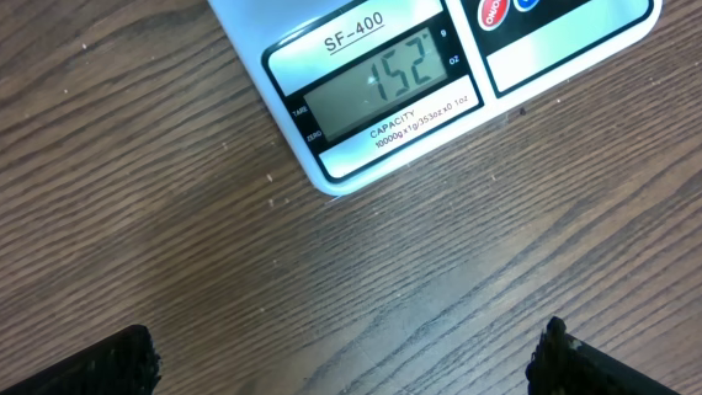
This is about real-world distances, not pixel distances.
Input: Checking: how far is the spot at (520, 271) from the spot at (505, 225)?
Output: Roughly 25 mm
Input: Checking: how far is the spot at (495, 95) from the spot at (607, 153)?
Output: Roughly 68 mm
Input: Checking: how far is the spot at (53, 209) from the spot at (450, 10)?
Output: Roughly 179 mm
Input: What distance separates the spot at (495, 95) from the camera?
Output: Roughly 156 mm
